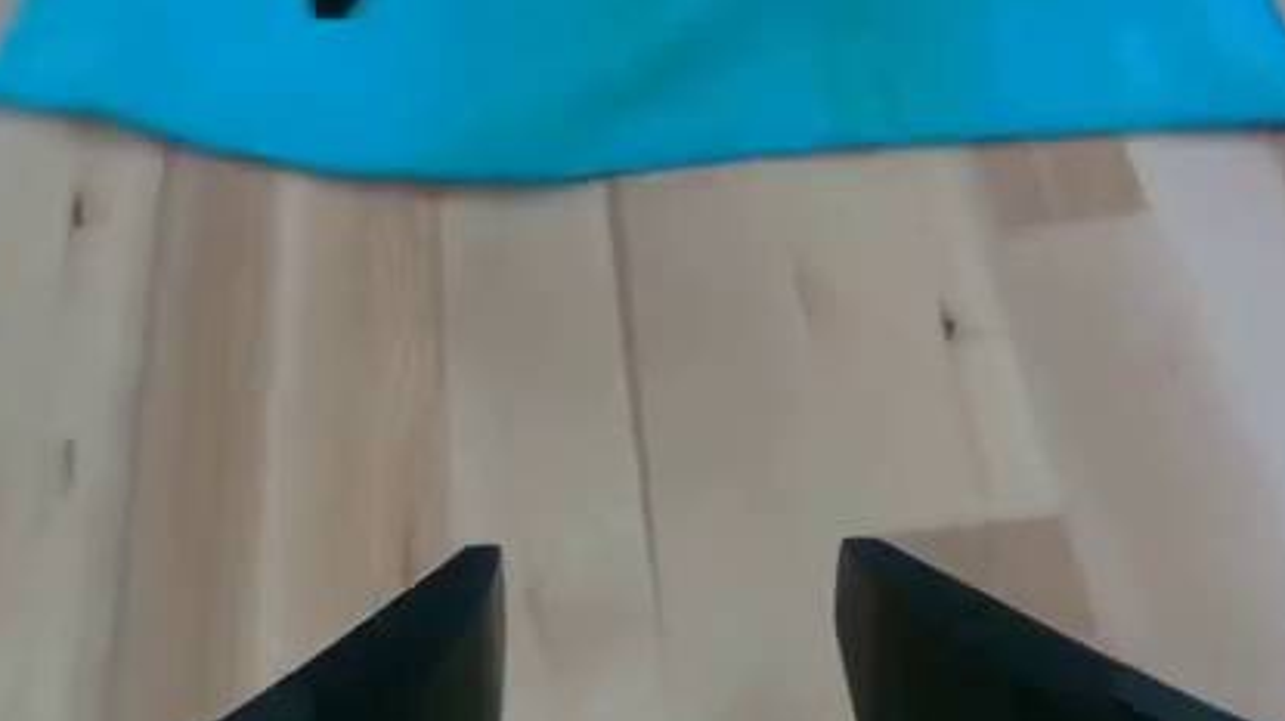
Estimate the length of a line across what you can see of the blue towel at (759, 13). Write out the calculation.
Actual size ~ 36.9 cm
Edge pixels: (20, 13), (1277, 13)
Size in pixels = 1277 - 20 = 1257 px
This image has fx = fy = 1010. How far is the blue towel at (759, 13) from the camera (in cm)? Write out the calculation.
Depth = focal length * actual size / size in pixels = 1010 * 36.9 / 1257 = 29.6 cm
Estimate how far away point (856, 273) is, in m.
0.25
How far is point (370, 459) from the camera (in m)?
0.24
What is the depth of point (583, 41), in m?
0.29
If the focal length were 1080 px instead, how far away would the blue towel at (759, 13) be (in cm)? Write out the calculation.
Depth = focal length * actual size / size in pixels = 1080 * 36.9 / 1257 = 31.7 cm
